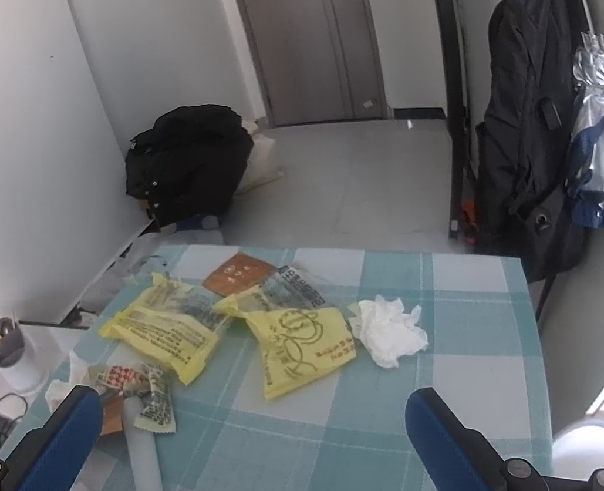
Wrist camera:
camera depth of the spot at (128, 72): 48.6 inches
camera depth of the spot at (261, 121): 99.3 inches
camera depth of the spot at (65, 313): 37.2 inches
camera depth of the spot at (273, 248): 16.2 inches
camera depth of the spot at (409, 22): 74.4 inches
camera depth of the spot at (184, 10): 62.4 inches
